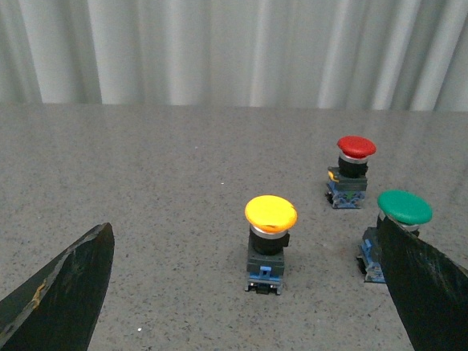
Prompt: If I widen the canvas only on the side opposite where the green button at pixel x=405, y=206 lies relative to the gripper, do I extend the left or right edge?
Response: left

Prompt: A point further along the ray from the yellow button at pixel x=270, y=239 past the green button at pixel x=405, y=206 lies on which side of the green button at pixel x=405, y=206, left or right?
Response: right

